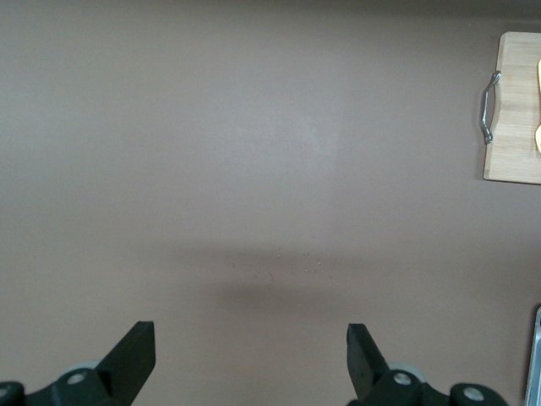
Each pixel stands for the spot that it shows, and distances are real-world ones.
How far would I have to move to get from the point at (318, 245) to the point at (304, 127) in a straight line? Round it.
0.20 metres

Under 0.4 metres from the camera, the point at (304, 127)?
no

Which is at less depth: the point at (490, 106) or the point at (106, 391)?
the point at (106, 391)

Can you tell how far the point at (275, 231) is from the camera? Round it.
0.57 metres

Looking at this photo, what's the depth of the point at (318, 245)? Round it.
0.57 metres

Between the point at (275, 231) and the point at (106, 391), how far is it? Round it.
0.47 metres

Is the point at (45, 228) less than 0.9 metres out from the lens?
yes

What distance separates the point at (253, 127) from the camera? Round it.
0.56 metres

